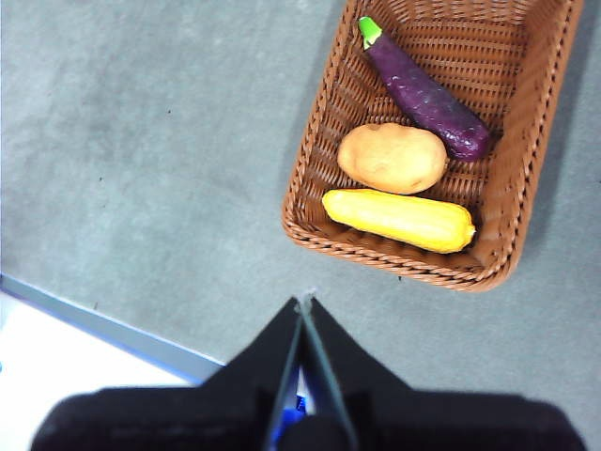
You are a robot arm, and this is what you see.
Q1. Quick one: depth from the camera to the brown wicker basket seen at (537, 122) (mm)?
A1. approx. 323 millimetres

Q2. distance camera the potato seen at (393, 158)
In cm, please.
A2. approx. 34.4 centimetres

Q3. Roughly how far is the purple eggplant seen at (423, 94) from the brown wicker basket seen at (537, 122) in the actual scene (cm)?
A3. approx. 9.4 centimetres

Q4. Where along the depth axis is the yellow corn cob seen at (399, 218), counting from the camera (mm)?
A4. approx. 352 millimetres

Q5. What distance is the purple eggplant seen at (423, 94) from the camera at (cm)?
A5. approx. 36.7 centimetres

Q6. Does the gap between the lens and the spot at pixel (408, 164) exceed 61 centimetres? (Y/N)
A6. N

